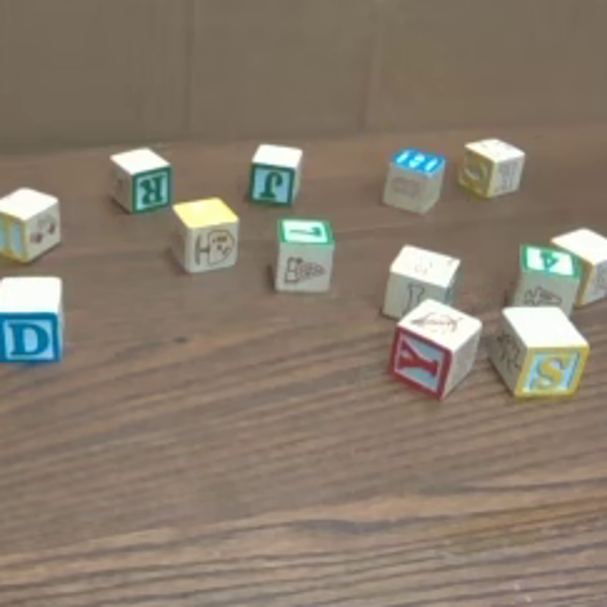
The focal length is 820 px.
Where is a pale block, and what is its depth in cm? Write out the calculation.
Location: (425, 273)
Edges: (388, 279), (456, 292)
Size in the image = sqrt((456 - 388)^2 + (292 - 279)^2) = 69 px
Actual size: about 3.5 cm
Distance from the camera = focal length * actual size / size in the image = 820 * 3.5 / 69 = 41.6 cm
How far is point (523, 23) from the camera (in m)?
0.648
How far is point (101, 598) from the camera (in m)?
0.281
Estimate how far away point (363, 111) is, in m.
0.658
